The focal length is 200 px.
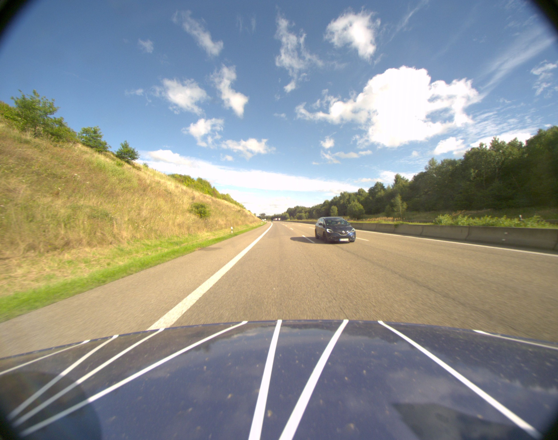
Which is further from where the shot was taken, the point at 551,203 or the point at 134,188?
the point at 551,203

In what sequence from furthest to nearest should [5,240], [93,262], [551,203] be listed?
[551,203] → [93,262] → [5,240]

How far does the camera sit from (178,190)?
113ft

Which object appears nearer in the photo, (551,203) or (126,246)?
(126,246)

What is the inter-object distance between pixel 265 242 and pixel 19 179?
13676 millimetres

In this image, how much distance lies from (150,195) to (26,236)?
16421 millimetres

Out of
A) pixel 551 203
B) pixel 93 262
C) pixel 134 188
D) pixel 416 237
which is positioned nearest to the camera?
pixel 93 262

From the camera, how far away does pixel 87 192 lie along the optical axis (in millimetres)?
13232

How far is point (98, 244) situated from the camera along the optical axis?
9293 millimetres

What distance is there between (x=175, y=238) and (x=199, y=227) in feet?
15.8

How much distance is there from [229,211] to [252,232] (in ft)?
100

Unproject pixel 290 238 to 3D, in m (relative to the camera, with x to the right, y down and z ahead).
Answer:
(0.93, 1.42, 17.06)

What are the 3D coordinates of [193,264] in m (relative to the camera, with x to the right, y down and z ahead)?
(-3.44, 1.68, 7.76)

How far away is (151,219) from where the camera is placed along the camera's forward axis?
1499cm

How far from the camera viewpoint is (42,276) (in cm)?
636

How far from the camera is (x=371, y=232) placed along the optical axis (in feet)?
67.7

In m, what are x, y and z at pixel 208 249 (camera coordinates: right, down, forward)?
(-4.26, 1.65, 11.60)

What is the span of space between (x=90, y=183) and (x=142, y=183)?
9464mm

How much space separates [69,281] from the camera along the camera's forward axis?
6.20 meters

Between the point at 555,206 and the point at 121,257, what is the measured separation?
54.6m

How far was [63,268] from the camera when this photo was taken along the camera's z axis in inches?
281

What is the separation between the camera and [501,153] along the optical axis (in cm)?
4419

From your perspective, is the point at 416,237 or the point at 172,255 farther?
the point at 416,237
